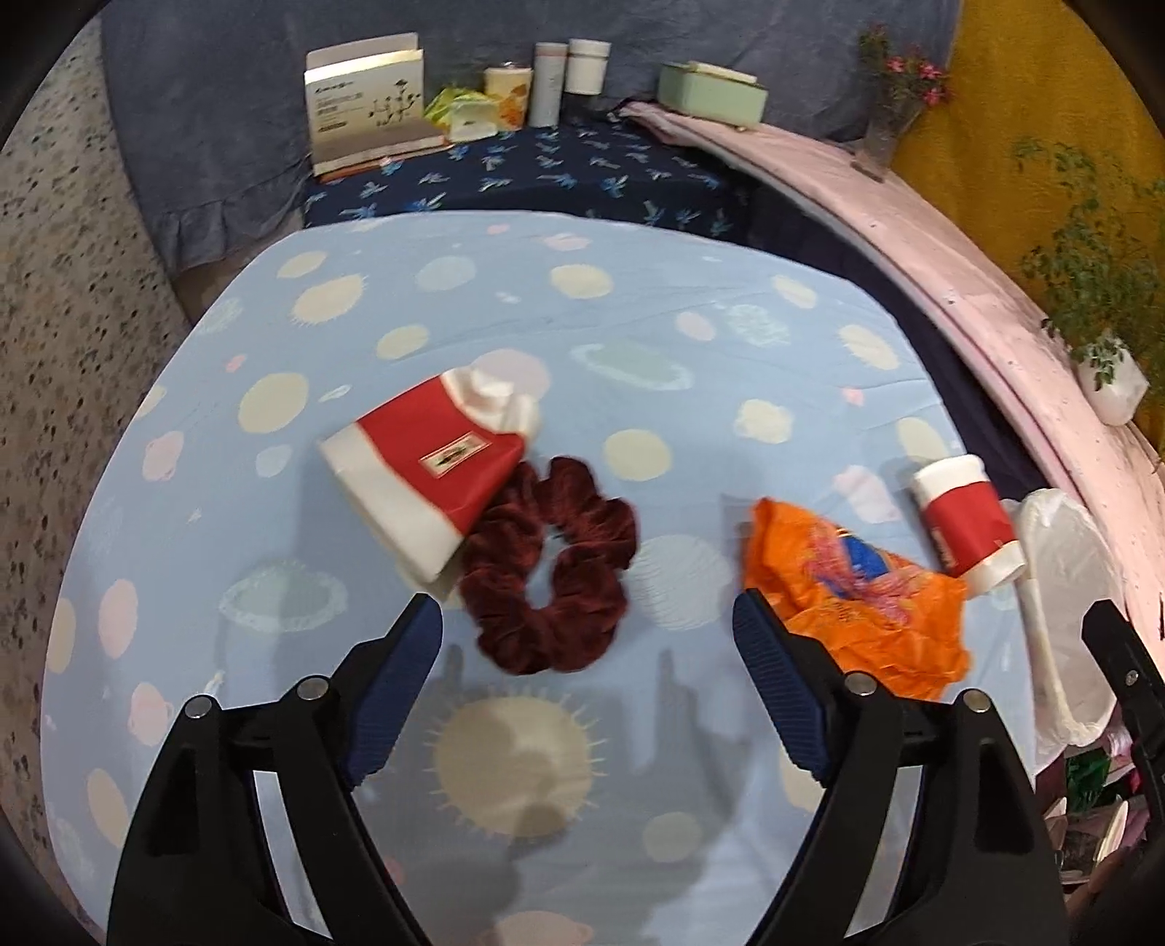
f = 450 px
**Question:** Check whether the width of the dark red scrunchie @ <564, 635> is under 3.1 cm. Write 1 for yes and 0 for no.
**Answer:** 0

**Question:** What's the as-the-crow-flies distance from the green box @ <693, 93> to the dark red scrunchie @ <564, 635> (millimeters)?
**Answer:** Close to 901 mm.

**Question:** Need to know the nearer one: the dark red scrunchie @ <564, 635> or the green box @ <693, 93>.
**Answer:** Looks like the dark red scrunchie.

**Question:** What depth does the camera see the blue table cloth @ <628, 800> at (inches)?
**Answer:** Somewhere near 5.5 in.

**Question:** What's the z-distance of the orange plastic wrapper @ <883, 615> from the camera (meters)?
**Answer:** 0.180 m.

